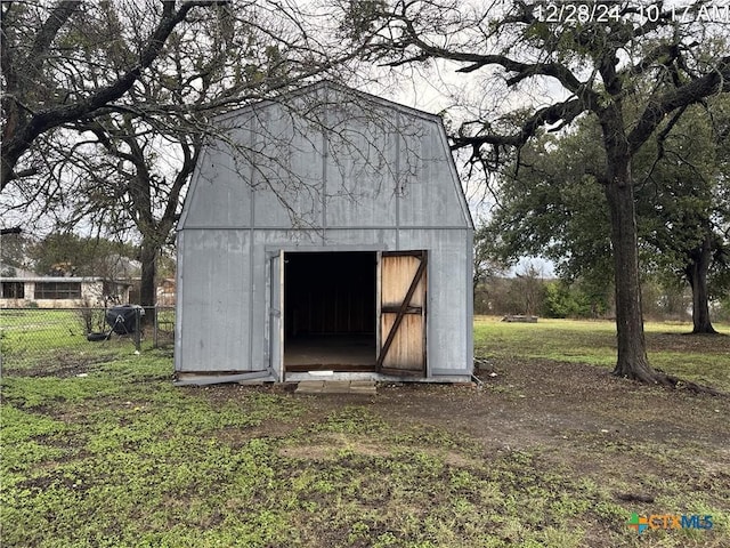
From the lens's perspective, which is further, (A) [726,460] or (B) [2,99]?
(B) [2,99]

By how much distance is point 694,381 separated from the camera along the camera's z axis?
7699 mm

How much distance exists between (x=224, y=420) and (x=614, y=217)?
23.1ft

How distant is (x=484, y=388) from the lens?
22.7 feet

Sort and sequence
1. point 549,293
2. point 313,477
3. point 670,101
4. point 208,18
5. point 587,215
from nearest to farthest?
point 313,477 → point 208,18 → point 670,101 → point 587,215 → point 549,293

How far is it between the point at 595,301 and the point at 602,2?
2375 centimetres

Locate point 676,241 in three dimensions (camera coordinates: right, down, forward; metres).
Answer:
(9.21, -0.96, 14.11)

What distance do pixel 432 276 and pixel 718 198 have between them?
12.0 meters

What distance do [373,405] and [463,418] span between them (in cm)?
112

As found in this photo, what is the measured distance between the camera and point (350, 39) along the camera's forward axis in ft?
18.7

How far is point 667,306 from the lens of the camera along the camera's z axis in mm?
26203

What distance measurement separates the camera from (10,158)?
539 centimetres

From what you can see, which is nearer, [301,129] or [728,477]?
[728,477]

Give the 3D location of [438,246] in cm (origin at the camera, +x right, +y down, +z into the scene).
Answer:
(110, -42, 716)

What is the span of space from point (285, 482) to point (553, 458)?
226 cm

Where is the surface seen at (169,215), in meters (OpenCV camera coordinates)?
(-4.90, -1.47, 11.98)

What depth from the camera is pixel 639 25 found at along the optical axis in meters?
6.53

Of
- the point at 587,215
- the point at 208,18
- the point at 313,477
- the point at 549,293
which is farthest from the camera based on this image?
the point at 549,293

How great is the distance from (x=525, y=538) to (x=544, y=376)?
5980mm

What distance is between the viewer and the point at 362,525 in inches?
110

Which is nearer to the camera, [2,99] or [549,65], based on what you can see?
[2,99]

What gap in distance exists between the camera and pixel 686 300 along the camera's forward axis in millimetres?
25953

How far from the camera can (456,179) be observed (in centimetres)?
716
